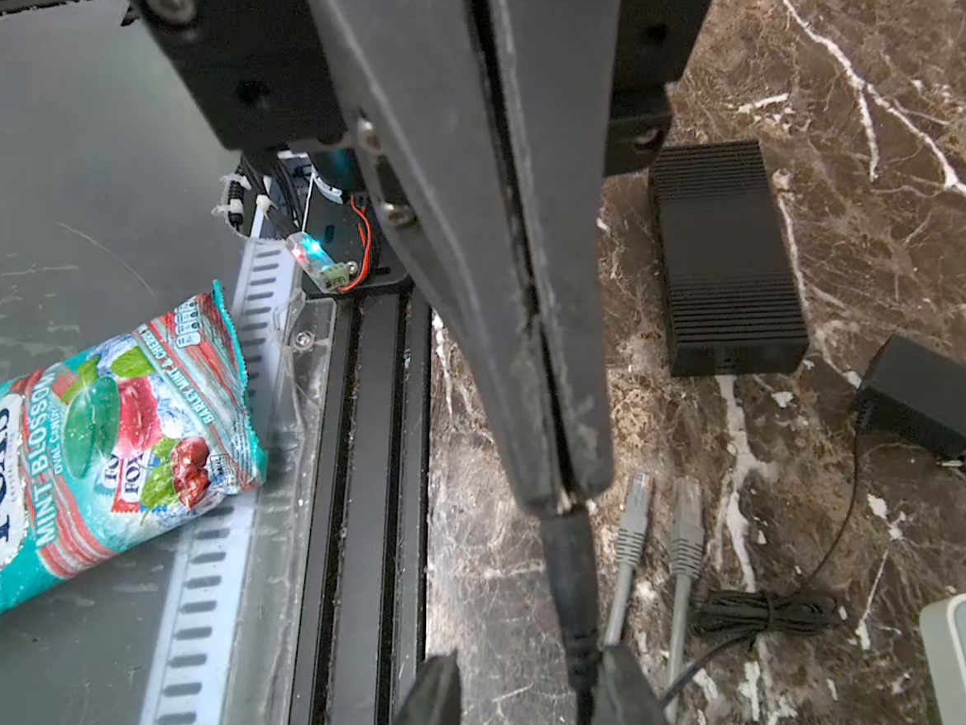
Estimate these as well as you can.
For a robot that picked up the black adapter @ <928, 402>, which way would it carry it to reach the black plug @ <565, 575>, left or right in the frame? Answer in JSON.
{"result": "left"}
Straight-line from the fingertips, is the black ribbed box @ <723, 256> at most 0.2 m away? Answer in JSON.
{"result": false}
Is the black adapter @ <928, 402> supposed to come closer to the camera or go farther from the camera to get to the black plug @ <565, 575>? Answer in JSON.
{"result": "closer"}
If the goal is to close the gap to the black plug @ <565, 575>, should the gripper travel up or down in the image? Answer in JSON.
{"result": "up"}
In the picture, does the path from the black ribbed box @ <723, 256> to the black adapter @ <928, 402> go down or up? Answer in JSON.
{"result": "down"}
